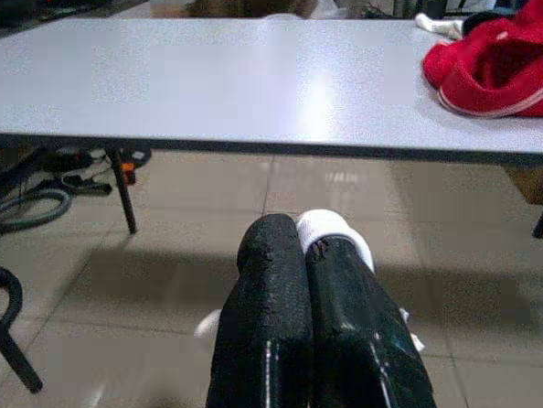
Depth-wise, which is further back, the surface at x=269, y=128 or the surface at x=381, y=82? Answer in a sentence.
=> Out of the surface at x=269, y=128 and the surface at x=381, y=82, the one further from the camera is the surface at x=381, y=82.
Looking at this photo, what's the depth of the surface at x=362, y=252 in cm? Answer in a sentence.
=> The camera sees the surface at x=362, y=252 at a depth of 8.2 cm.
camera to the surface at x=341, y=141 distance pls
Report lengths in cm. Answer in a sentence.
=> The estimated depth of the surface at x=341, y=141 from the camera is 38.7 cm.
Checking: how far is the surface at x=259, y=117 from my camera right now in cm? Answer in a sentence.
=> The z-distance from the camera to the surface at x=259, y=117 is 43.5 cm.
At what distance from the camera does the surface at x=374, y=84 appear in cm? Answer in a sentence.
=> The camera sees the surface at x=374, y=84 at a depth of 50.8 cm.
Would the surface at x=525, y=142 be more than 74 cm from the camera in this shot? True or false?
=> false
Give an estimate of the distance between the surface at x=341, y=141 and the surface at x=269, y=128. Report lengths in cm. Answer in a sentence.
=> The surface at x=269, y=128 lies at a distance from the surface at x=341, y=141 of about 8.0 cm.
